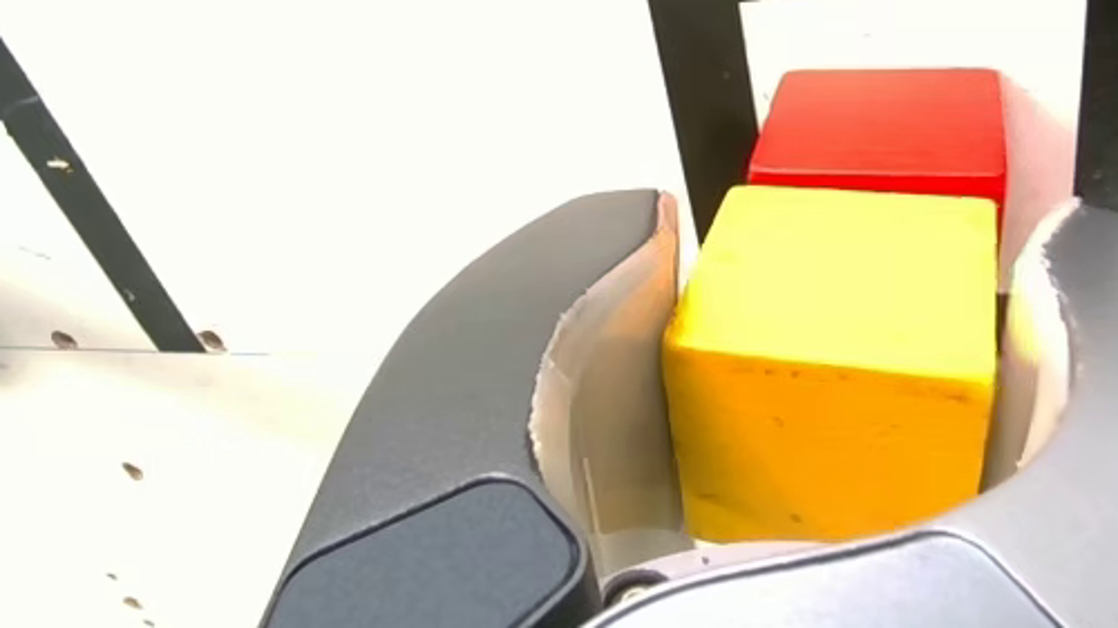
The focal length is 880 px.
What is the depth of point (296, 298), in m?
0.250
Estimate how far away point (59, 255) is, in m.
0.266
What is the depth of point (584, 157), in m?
0.197
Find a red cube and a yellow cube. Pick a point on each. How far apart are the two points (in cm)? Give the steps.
Red cube: pixel (882, 128), depth ≈ 14.8 cm
Yellow cube: pixel (830, 358), depth ≈ 9.9 cm
Difference across the image ≈ 3.9 cm
Depth difference = 14.8 − 9.9 = 4.9 cm
Total distance = √(difference across the image² + depth difference²) = √(3.9² + 4.9²) = 6.3 cm
